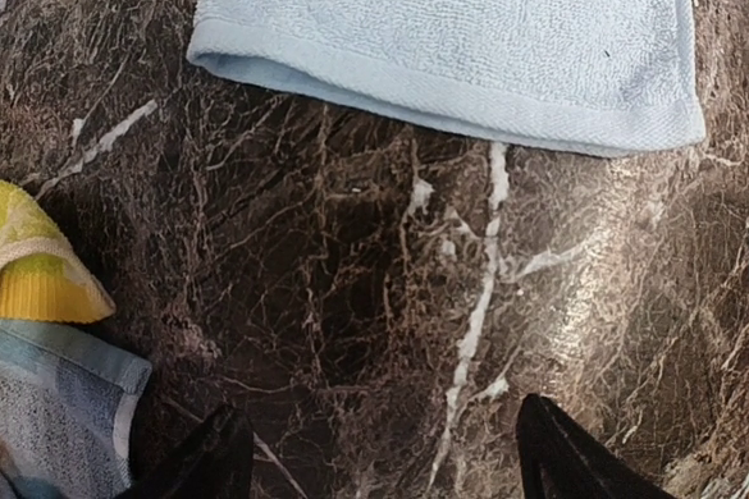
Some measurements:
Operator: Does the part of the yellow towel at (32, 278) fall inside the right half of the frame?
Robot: no
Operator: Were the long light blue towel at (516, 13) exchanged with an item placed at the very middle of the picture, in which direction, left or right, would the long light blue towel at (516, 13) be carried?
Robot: left
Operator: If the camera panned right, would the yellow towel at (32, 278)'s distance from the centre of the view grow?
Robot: yes
